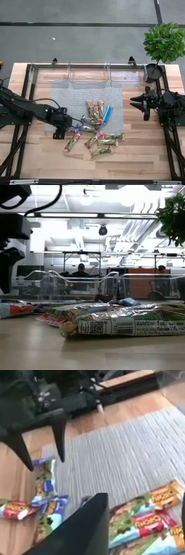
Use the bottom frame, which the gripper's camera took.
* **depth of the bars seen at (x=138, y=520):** 36.0 centimetres
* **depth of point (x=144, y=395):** 71.4 centimetres
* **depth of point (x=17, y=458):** 62.6 centimetres
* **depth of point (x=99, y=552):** 8.3 centimetres
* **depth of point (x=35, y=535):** 40.2 centimetres
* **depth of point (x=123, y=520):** 36.8 centimetres
